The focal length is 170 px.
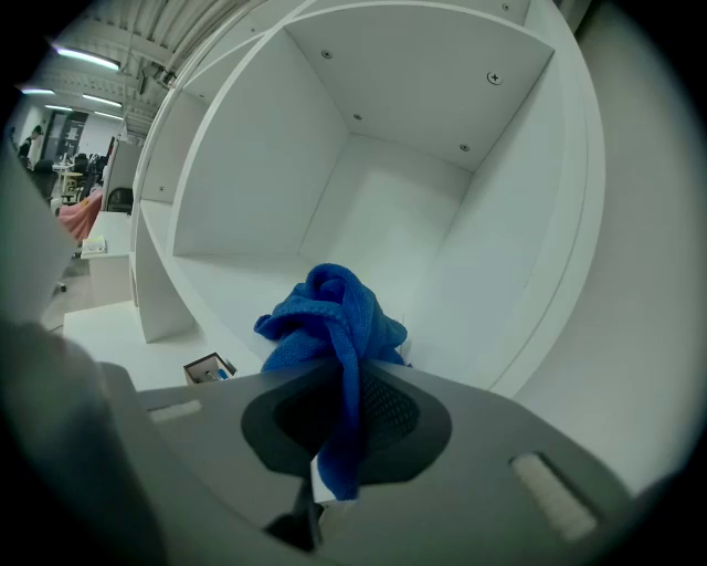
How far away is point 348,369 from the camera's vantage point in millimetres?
94

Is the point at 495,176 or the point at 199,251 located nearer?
the point at 495,176

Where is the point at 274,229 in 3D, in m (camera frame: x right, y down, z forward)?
(-0.133, -0.083, 0.265)

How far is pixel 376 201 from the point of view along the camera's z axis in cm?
29.6

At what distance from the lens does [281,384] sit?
6.5 centimetres

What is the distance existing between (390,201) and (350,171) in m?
0.10

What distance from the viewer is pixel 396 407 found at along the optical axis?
65 mm

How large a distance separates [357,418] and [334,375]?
36 millimetres

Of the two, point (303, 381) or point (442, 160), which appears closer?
point (303, 381)

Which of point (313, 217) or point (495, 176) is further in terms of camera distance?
point (313, 217)

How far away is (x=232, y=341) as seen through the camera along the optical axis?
10.4 centimetres

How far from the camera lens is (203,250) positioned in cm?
16.7

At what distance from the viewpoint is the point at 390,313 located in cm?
29.9

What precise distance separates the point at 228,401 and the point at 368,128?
0.39 m

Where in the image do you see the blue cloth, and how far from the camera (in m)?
(333, 322), 0.101 m

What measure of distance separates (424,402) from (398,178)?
32.7cm

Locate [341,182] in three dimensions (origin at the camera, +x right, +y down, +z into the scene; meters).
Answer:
(-0.021, -0.190, 0.309)

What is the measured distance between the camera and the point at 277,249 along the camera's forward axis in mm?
297
